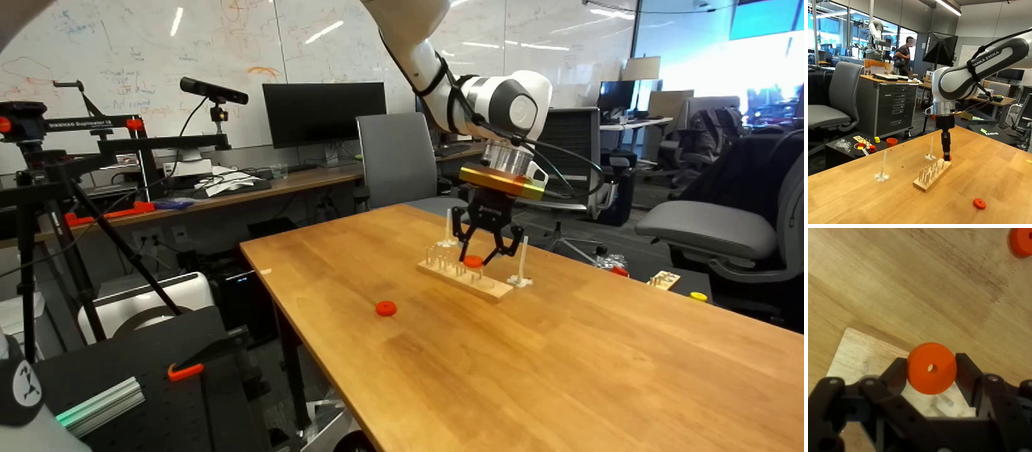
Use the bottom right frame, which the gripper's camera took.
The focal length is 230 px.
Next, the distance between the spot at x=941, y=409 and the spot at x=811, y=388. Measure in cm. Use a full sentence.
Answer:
The 3D distance between the spot at x=941, y=409 and the spot at x=811, y=388 comes to 13 centimetres.
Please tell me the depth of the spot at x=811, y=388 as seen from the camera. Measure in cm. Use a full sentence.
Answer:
In camera coordinates, the spot at x=811, y=388 has a depth of 19 centimetres.
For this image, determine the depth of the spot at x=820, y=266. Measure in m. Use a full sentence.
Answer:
Seen from the camera, the spot at x=820, y=266 lies at a depth of 0.19 metres.
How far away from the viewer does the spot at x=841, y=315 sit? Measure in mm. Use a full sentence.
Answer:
The spot at x=841, y=315 sits 197 millimetres from the camera.
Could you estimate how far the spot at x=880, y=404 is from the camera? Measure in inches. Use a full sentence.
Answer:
Measured from the camera, the spot at x=880, y=404 is 4 inches away.
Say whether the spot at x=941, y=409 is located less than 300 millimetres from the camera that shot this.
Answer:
Yes
